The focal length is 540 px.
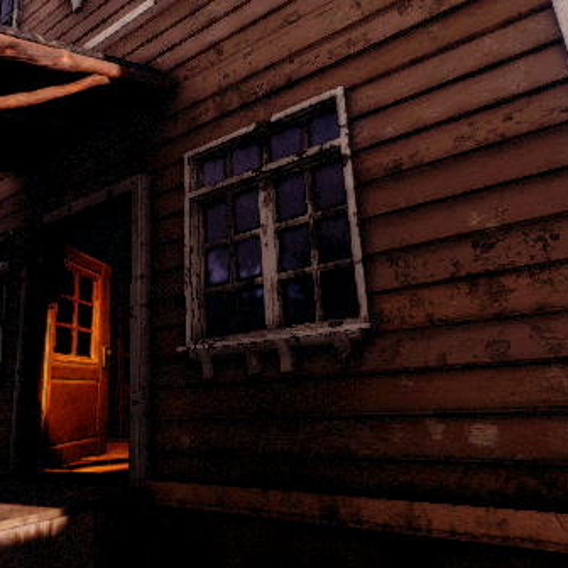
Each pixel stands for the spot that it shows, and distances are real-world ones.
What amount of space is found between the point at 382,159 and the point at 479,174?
56 centimetres

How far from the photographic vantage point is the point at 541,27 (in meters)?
2.66

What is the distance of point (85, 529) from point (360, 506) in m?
1.64

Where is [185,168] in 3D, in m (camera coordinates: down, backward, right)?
(-0.90, -4.04, -0.76)

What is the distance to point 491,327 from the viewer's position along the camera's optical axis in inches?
106

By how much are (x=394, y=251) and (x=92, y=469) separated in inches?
141

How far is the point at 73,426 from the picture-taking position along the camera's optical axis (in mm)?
5609

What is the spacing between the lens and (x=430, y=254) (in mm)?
2889

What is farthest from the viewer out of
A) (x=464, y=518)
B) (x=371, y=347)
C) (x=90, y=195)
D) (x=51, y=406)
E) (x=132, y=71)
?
(x=51, y=406)

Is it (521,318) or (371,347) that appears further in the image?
(371,347)

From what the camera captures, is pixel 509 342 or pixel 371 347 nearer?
pixel 509 342

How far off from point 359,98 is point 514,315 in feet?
5.06

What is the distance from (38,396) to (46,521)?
83.2 inches

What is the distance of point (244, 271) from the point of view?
505 inches

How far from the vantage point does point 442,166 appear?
290 cm

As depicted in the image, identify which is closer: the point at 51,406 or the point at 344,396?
the point at 344,396

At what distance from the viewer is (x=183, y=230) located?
158 inches

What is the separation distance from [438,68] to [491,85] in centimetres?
32

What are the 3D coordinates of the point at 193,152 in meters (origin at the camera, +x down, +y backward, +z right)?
(-1.00, -4.01, -0.69)

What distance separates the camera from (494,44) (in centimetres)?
279

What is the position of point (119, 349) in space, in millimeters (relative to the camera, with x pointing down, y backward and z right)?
(1060, -9059, -2770)

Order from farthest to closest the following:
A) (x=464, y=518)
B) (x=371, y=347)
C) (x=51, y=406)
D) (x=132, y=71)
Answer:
1. (x=51, y=406)
2. (x=132, y=71)
3. (x=371, y=347)
4. (x=464, y=518)

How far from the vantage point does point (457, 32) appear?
9.54 ft
